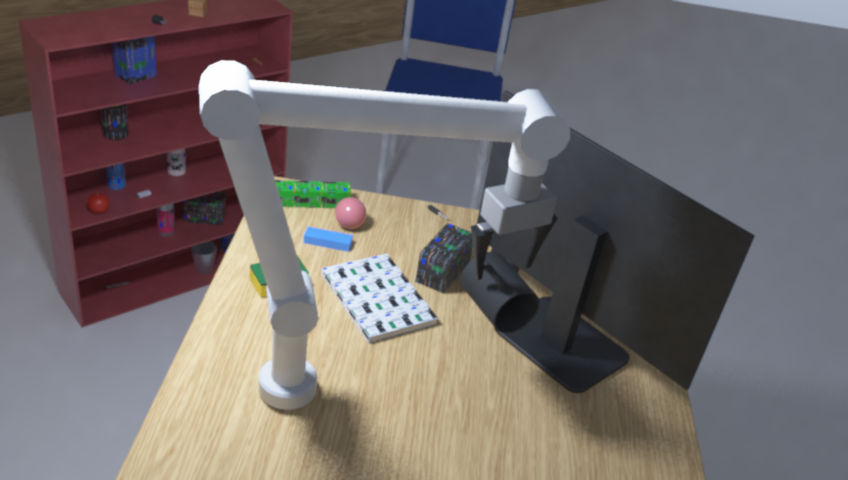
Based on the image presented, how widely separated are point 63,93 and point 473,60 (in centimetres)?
272.9

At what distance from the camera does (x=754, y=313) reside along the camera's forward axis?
3.25 metres

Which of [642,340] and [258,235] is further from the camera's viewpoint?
[642,340]

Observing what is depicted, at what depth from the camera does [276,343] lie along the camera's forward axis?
4.522 feet

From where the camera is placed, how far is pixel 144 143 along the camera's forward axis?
2.60 m

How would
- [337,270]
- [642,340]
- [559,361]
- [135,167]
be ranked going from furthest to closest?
[135,167]
[337,270]
[559,361]
[642,340]

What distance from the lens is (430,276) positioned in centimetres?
171.7

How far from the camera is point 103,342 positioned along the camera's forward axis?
8.854 feet

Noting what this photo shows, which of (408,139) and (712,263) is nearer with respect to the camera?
(712,263)

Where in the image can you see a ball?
(350,213)

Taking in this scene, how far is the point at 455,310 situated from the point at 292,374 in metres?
0.40

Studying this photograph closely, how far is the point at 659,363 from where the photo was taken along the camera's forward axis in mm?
1475

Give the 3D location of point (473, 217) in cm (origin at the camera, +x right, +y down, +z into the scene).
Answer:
(11.0, -5.0, 195.6)

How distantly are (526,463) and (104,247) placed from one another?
182.8 cm

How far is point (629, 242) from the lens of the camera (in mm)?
1441

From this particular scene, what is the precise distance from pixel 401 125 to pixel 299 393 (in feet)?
1.64

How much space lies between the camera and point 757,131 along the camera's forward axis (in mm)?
4501

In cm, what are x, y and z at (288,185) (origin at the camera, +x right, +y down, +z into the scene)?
(-29.1, -11.7, 188.5)
